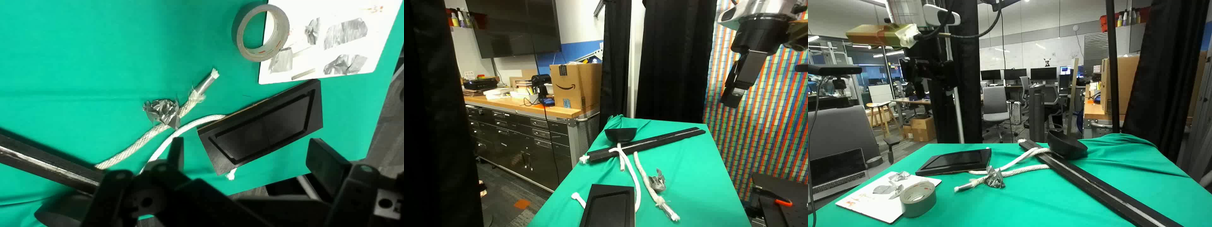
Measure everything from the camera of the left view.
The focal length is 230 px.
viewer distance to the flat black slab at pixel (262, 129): 56.8 centimeters
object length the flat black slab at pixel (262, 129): 30.9 centimeters
